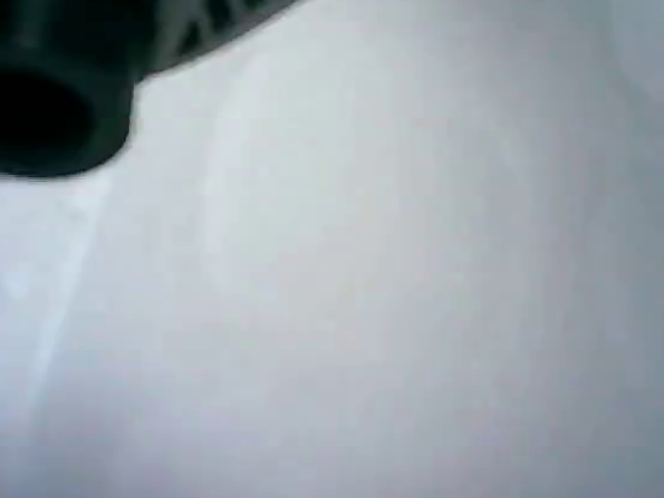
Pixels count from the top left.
Q1. Check whether the distance from the camera to point column 492, row 77 exceeds 8.5 cm. True or false?
A1. true

Q2. What distance is point column 591, row 197 from the camera at? [cm]
A2. It's roughly 19 cm from the lens.

Q3. How far is point column 519, row 189 from me, looking through this camera? [cm]
A3. 19 cm or so.

Q4. What's the depth to point column 570, row 75? [cm]
A4. Estimated at 17 cm.

Q5. How much distance lies between point column 492, row 77 and point column 591, row 197, point to point? [cm]
A5. My estimate is 6 cm.

Q6. How far away does point column 557, row 78 sit from the point where this was shot? [cm]
A6. Roughly 17 cm.

